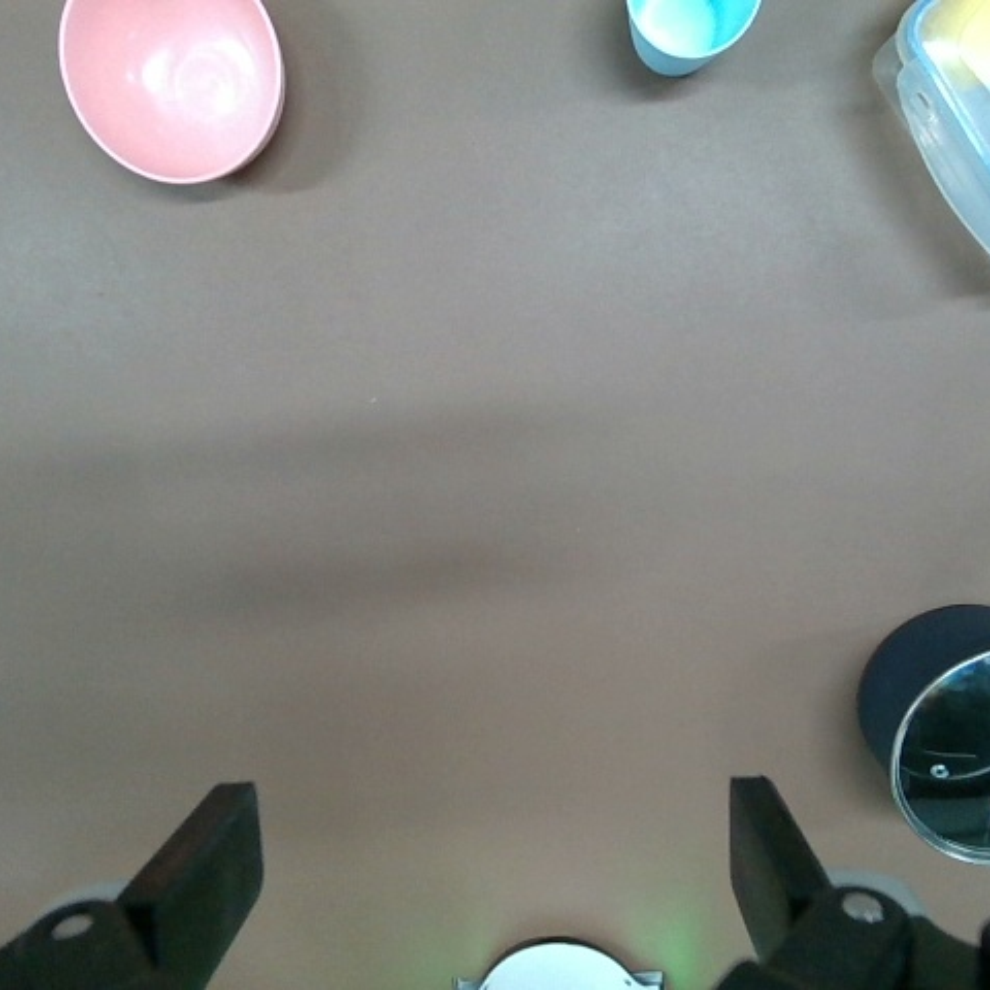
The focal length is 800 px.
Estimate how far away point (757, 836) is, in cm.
12.8
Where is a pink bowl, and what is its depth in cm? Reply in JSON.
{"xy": [172, 81], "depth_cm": 51.4}
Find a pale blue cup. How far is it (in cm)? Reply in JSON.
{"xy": [681, 36], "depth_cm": 50.9}
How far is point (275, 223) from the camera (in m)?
0.549
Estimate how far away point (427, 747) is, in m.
0.648
